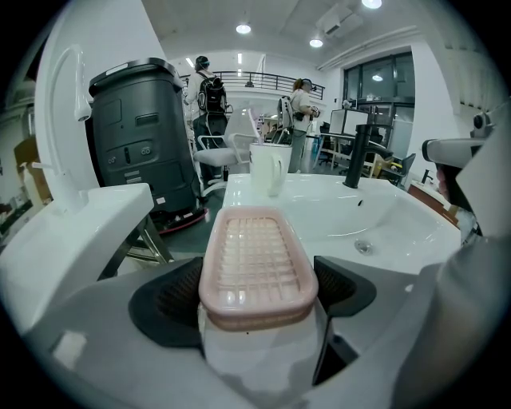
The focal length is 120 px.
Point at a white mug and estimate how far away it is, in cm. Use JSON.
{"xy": [267, 166], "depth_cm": 19.2}
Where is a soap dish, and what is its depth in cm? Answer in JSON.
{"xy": [255, 256], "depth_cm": 10.5}
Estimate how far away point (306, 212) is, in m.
0.195
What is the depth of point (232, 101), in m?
4.302
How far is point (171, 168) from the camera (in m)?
0.588
